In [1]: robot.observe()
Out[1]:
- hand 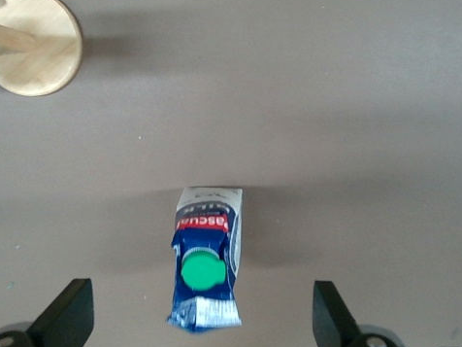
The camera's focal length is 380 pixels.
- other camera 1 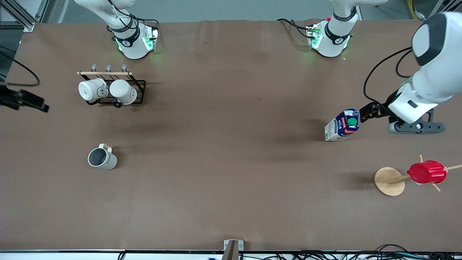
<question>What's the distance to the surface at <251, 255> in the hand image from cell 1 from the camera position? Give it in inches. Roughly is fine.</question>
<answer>20</answer>
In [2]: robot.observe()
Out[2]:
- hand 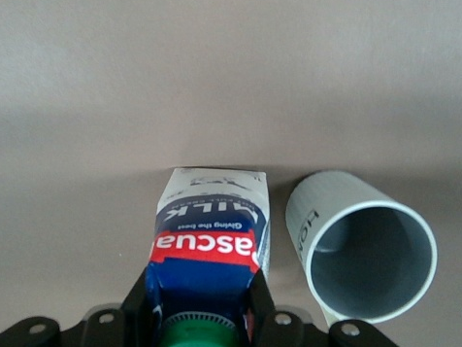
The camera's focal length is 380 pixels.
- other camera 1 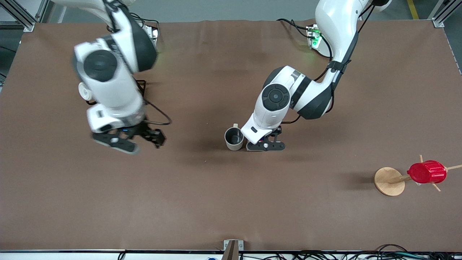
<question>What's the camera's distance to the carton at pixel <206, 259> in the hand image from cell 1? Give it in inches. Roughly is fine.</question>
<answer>12</answer>
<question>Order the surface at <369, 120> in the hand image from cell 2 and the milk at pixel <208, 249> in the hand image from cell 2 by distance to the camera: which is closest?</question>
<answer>milk at pixel <208, 249> in the hand image from cell 2</answer>
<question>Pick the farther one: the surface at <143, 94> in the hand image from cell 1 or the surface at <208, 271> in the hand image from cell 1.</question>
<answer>surface at <143, 94> in the hand image from cell 1</answer>
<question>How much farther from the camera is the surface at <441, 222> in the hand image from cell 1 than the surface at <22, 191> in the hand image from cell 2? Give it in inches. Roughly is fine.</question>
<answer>7</answer>
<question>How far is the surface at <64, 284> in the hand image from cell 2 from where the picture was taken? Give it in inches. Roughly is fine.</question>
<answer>13</answer>
